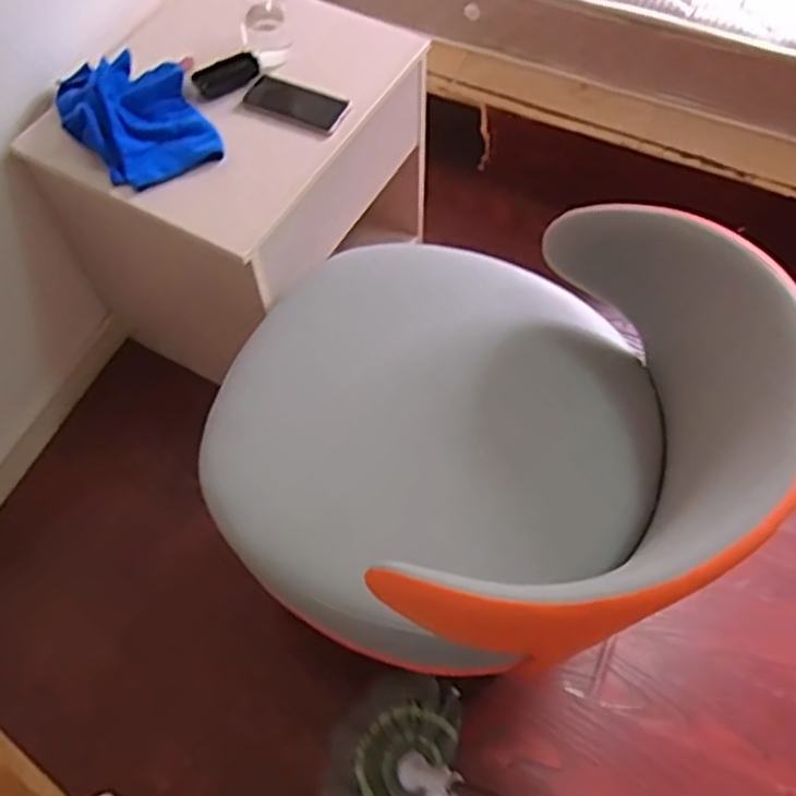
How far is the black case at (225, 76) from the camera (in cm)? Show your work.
Opposite edges: (195, 88), (258, 60)
Actual size ≈ 11.2 cm
Size in the image = √((258 - 195)² + (88 - 60)²) = 69 px
Focal length ≈ 760 px
Depth = focal length × actual size / size in the image = 760 × 11.2 / 69 = 123.4 cm
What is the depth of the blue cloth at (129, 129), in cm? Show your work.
Opposite edges: (102, 58), (168, 181)
Actual size ≈ 21.1 cm
Size in the image = √((168 - 102)² + (181 - 58)²) = 140 px
Depth = focal length × actual size / size in the image = 760 × 21.1 / 140 = 114.5 cm
